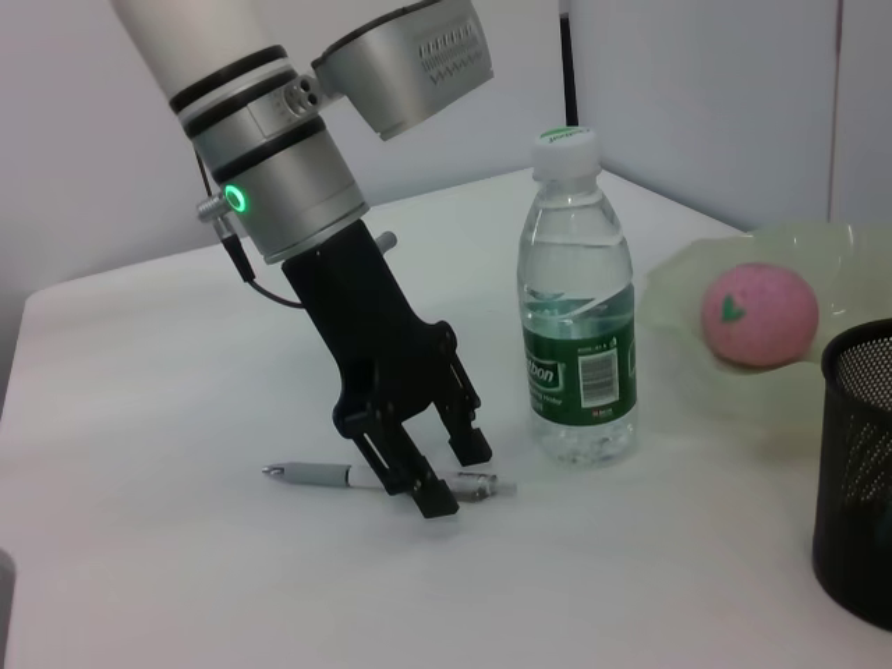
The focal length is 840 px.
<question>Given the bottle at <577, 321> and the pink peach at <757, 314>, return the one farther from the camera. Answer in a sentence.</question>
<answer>Between the bottle at <577, 321> and the pink peach at <757, 314>, the one lying at greater depth is the pink peach.</answer>
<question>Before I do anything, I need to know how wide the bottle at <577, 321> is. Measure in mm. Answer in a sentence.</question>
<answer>The true width of the bottle at <577, 321> is 59 mm.</answer>
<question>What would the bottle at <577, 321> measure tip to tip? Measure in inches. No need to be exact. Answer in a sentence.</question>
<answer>Based on the photo, the length of the bottle at <577, 321> is estimated at 7 in.</answer>
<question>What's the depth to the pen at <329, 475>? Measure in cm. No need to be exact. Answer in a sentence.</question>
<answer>The range from the camera to the pen at <329, 475> is 48 cm.</answer>
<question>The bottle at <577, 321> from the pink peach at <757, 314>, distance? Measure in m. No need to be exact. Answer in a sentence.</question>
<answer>The straight-line distance between the bottle at <577, 321> and the pink peach at <757, 314> is 0.14 m.</answer>
